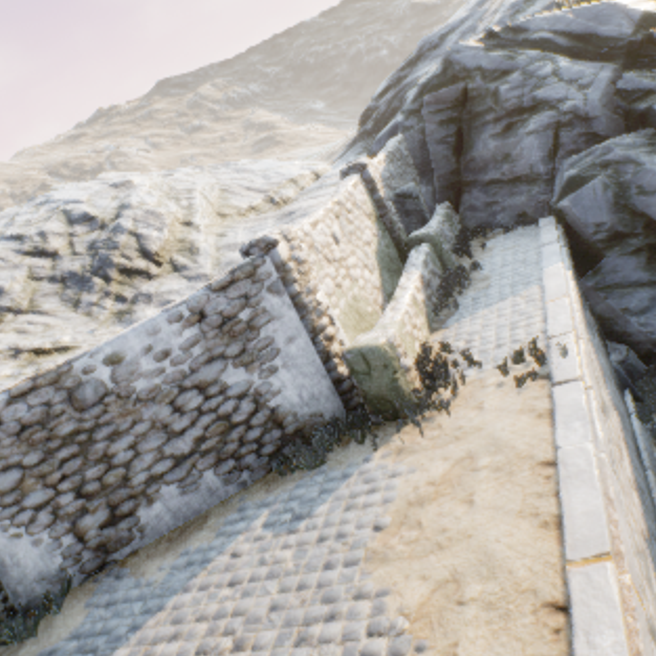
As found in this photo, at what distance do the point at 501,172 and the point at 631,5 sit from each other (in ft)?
17.0

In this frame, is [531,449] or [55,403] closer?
[531,449]

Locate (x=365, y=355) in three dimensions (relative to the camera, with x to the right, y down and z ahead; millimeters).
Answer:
(497, 334, 10016)

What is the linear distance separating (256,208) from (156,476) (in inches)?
502

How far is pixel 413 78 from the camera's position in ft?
83.4

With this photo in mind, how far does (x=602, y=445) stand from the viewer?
774 cm

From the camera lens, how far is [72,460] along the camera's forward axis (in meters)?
9.66

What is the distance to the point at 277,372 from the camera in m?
10.3

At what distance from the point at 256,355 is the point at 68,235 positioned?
34.9 feet

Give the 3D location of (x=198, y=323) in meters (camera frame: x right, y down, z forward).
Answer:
(-1.96, -0.10, 9.87)

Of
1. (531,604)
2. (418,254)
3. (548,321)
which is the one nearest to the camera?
(531,604)

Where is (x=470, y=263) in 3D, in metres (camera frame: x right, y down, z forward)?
(3.21, -1.59, 15.88)

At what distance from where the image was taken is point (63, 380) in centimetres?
944

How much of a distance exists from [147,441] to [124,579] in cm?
182

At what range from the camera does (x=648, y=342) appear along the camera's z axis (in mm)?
14617

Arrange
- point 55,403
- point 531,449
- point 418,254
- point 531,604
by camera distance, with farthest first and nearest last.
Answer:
point 418,254 > point 55,403 > point 531,449 > point 531,604

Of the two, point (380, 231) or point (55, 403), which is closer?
point (55, 403)

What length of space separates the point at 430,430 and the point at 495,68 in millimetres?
11321

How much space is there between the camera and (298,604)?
7475mm

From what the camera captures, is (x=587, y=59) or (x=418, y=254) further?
(x=587, y=59)

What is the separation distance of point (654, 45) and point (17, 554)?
55.0 feet

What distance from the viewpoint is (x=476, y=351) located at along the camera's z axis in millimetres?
11286

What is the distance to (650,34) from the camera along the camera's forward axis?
1577 centimetres
